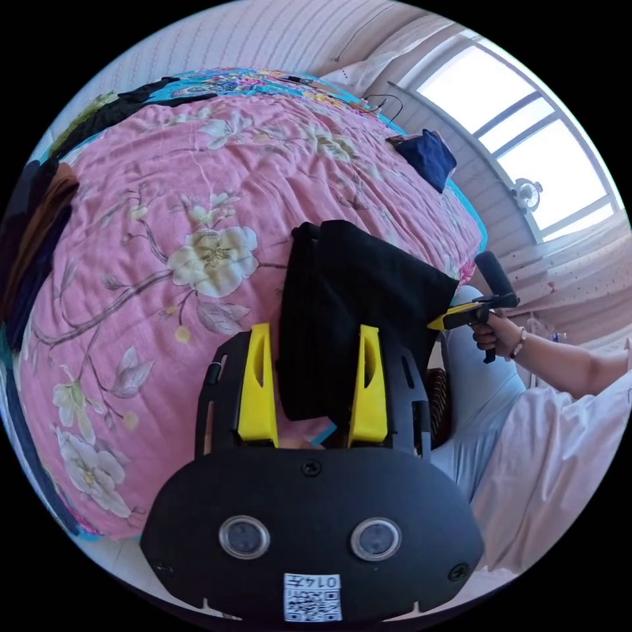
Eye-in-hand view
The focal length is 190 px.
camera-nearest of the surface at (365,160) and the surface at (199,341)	surface at (199,341)
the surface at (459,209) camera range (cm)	59.8
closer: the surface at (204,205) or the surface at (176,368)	surface at (176,368)
